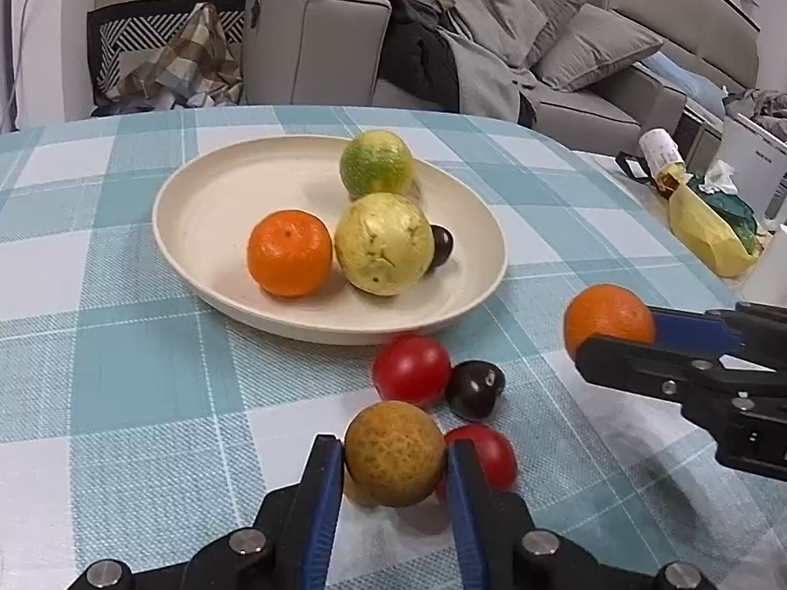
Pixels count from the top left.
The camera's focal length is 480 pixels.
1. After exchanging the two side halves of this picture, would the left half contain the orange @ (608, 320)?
Yes.
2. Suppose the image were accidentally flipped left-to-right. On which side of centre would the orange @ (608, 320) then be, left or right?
Left.
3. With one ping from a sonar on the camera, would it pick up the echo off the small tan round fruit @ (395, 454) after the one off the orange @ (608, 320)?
No.
